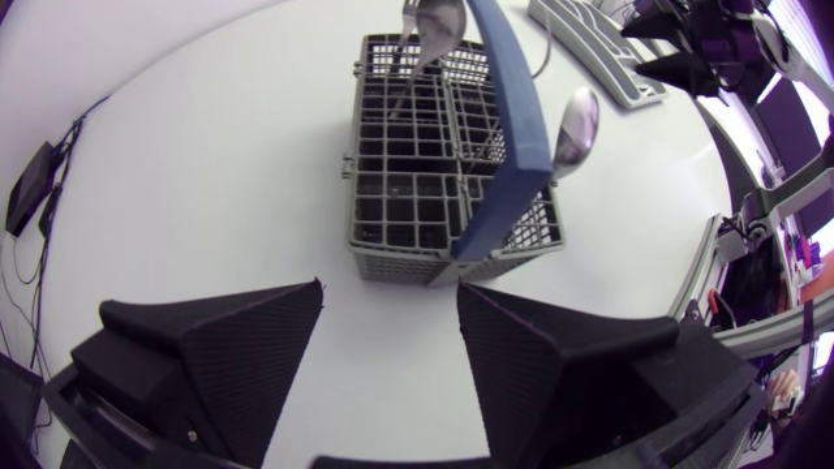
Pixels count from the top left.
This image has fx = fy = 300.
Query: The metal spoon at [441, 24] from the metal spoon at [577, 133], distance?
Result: Roughly 0.121 metres.
